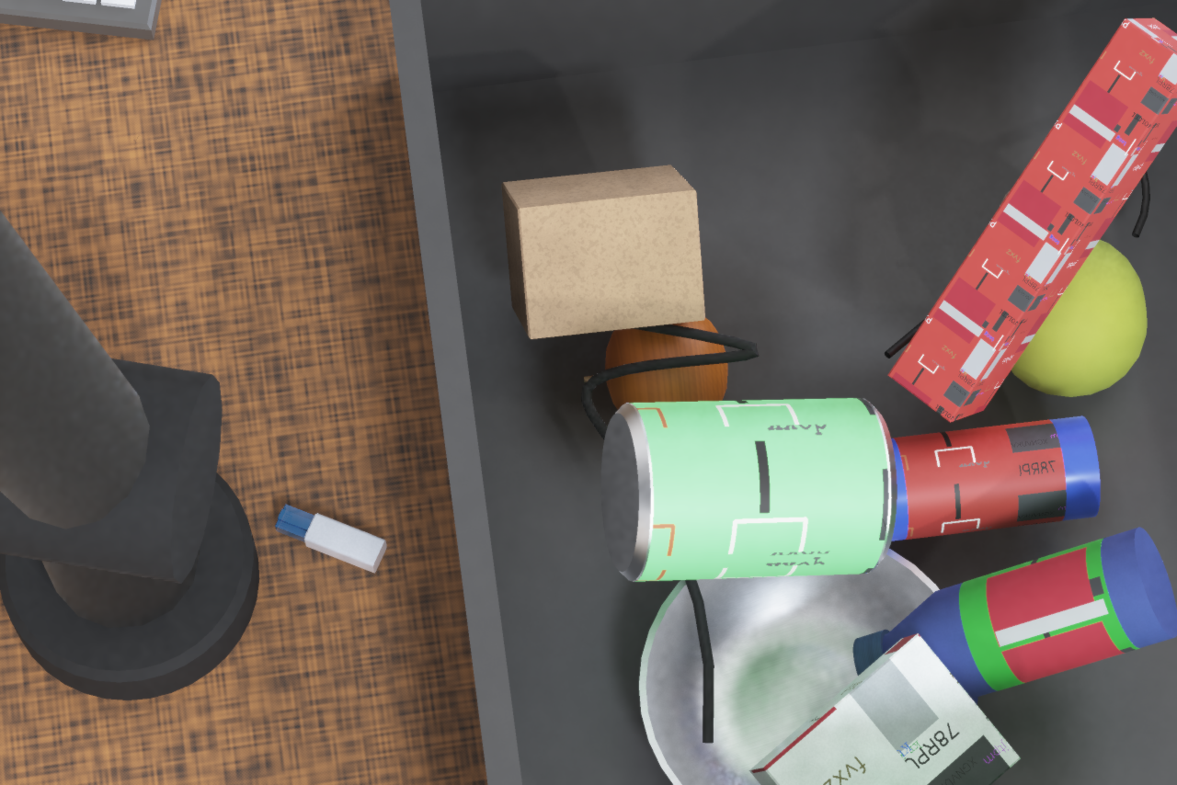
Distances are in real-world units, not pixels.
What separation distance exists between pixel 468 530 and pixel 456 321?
9.5 cm

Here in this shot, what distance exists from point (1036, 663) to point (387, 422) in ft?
1.077

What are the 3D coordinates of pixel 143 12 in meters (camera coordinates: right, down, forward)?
(-0.213, -0.182, 1.612)

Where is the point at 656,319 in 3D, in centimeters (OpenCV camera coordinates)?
(3.0, -3.2, 147.3)

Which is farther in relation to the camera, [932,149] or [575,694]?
[932,149]

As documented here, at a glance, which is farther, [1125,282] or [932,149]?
[932,149]

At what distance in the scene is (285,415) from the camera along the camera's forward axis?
5.078 feet

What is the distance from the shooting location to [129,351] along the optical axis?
1.560 metres

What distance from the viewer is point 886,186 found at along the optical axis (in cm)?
158.7

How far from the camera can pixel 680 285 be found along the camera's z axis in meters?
1.471

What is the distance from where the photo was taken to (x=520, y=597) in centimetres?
151.1

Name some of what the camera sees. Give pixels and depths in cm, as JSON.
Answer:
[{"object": "bottle", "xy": [1042, 615], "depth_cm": 139.8}]

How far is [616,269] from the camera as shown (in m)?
1.465

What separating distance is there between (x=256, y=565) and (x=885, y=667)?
29.2 centimetres

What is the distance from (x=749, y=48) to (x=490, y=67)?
125mm

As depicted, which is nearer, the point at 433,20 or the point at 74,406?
the point at 74,406

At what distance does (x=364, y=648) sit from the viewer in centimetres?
150.5

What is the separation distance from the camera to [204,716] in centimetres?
149.4
